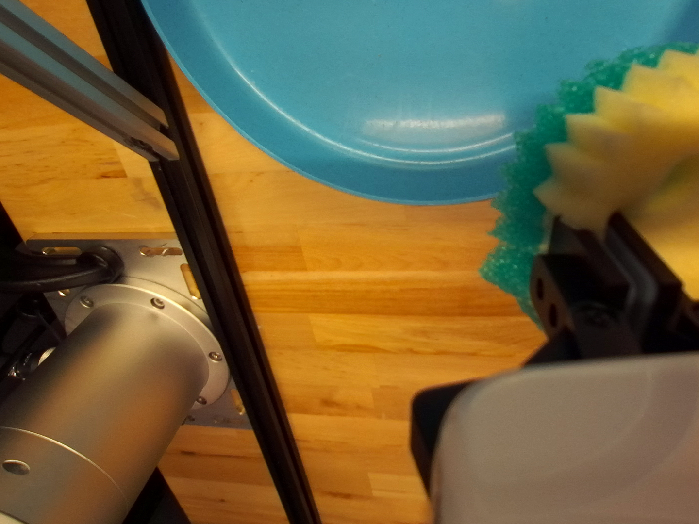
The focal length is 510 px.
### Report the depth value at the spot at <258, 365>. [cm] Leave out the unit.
38.1

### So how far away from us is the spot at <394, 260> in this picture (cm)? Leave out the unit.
31.2

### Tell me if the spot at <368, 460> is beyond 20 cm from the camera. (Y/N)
Y.

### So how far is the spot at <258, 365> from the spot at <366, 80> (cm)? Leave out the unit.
22.1

